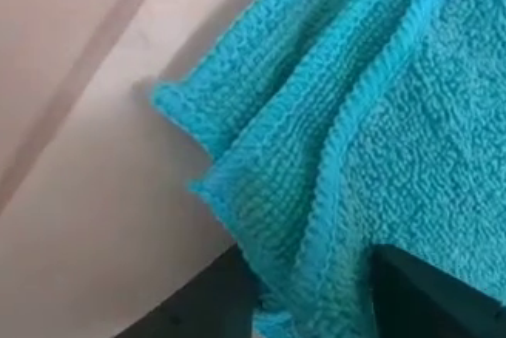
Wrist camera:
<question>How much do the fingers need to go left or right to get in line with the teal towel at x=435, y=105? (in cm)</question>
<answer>Just about 2.6 centimetres right.</answer>
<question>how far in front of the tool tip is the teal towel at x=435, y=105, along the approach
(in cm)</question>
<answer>Approximately 1.0 centimetres.</answer>
